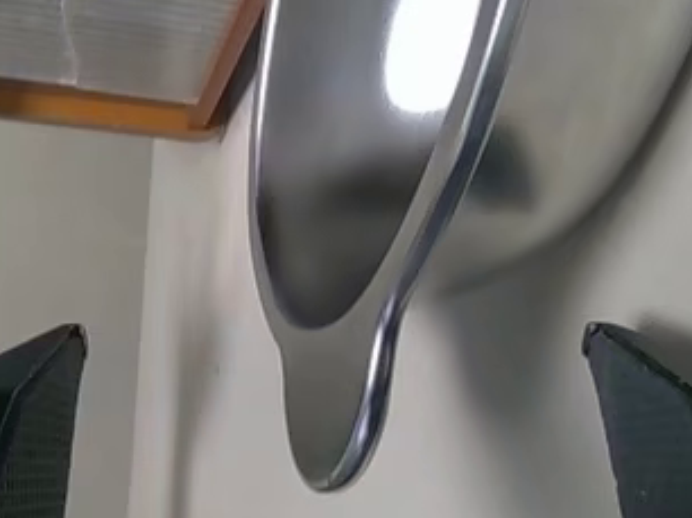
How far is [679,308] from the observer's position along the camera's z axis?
0.383ft

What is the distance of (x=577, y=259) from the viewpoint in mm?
139

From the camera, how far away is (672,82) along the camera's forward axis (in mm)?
121

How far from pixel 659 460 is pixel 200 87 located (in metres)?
0.39

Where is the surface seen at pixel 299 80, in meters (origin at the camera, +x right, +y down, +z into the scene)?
(-0.011, -0.043, 0.216)

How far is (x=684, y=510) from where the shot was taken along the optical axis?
0.277ft

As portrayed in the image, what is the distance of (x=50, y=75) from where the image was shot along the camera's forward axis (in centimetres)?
43.3

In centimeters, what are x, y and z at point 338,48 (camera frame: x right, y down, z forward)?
(-0.2, -4.9, 21.2)

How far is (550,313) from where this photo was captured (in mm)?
145

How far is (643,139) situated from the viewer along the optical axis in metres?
0.12

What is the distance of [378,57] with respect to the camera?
206mm

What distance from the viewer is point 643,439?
0.09m

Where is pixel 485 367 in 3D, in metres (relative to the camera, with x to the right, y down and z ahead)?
(0.025, 0.020, 0.168)
